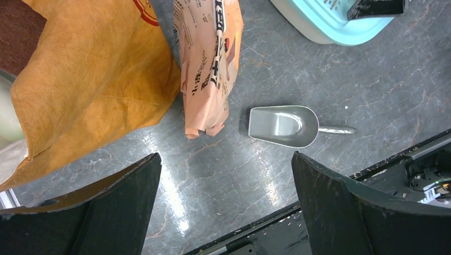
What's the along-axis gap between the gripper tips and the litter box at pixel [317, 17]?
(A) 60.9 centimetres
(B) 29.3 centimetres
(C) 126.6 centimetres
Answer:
(B)
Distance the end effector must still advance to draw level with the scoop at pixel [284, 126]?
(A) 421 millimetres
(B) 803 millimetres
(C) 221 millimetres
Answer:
(C)
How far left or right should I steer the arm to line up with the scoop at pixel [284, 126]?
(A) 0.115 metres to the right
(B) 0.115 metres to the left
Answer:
(A)
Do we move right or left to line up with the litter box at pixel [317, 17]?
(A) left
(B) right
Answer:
(B)
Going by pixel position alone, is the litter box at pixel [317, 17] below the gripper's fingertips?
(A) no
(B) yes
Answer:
(A)
